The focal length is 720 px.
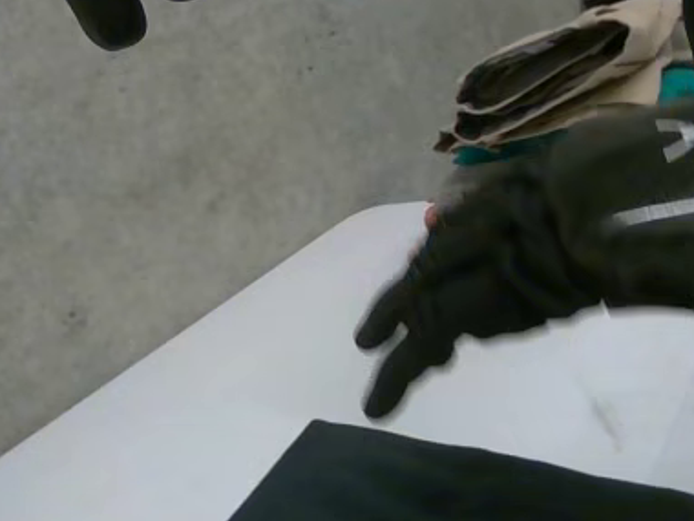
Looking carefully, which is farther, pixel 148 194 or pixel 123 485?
pixel 148 194

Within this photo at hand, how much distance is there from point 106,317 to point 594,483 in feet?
1.76

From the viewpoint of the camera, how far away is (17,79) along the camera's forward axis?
67.6 cm

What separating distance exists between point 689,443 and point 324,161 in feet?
2.24

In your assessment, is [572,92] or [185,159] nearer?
[572,92]

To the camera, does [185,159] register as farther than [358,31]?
No

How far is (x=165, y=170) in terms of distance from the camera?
2.604ft

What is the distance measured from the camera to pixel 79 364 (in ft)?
2.37

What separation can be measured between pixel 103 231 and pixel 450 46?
2.379 feet

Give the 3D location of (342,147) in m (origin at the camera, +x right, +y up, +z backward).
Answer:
(-0.006, 0.161, -1.007)

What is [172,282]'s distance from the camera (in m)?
0.80

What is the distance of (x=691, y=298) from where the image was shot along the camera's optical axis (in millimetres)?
201

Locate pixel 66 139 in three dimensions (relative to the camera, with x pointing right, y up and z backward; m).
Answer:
(-0.274, 0.119, -0.712)

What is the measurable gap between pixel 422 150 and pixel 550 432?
784mm

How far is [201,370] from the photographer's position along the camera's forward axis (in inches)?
26.91

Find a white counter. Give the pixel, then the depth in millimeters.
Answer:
[227,375], 649 millimeters

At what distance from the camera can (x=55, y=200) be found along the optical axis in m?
0.70

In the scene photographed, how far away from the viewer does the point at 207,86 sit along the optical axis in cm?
83.6
